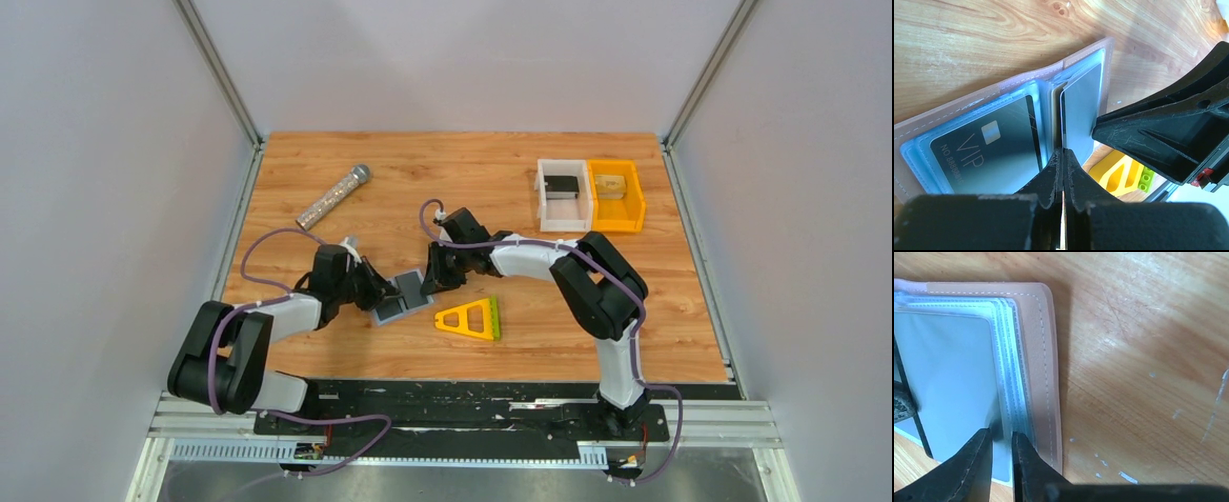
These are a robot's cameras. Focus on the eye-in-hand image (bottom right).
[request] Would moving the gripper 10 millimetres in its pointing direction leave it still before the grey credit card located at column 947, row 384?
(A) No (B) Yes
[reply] (B) Yes
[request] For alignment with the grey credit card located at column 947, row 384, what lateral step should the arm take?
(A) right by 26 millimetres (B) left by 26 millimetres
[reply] (B) left by 26 millimetres
